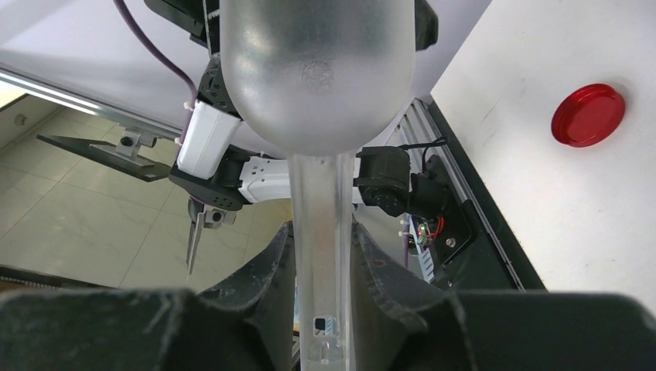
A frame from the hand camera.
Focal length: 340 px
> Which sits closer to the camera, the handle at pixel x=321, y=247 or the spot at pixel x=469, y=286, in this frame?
the handle at pixel x=321, y=247
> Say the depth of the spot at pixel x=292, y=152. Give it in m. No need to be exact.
about 0.11m
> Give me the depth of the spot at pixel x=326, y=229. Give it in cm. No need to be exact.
about 13cm
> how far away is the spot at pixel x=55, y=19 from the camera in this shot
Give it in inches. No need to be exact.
about 24in
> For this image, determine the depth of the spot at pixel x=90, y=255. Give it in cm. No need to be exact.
about 254cm
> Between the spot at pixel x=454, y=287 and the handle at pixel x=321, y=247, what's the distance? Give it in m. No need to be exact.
about 0.37m
